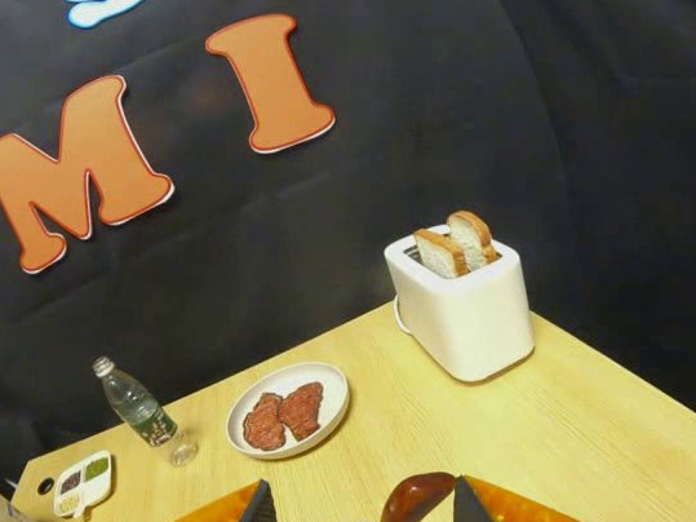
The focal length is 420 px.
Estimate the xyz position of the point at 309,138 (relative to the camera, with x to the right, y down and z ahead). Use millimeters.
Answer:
(-72, -261, 746)

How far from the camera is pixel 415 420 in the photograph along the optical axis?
48.0cm

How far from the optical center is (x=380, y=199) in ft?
2.664

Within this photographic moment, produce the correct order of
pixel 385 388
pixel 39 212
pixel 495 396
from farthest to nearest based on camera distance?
pixel 39 212
pixel 385 388
pixel 495 396

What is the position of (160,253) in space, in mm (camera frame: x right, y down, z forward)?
(-358, -22, 738)

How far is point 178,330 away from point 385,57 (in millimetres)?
745

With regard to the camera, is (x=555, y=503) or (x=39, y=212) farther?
(x=39, y=212)

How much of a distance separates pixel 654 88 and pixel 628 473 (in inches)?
26.69

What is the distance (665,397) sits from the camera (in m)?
0.333

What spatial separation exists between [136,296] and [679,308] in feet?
3.589

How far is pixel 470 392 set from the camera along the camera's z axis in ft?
1.607

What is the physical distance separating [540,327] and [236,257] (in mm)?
554

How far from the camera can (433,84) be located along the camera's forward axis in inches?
30.15

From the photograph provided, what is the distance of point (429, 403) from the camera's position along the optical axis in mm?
501

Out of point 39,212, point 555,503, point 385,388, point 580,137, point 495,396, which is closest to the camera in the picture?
point 555,503

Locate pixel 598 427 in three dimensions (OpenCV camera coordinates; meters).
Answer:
(0.267, 0.191, 0.346)

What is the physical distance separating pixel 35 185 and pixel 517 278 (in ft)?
2.779

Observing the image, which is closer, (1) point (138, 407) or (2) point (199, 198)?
(1) point (138, 407)

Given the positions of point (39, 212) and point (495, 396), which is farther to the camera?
point (39, 212)

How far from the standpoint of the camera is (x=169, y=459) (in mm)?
544

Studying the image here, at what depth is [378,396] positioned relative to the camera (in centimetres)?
55.8

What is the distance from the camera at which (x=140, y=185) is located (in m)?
0.691

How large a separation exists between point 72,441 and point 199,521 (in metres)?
1.093
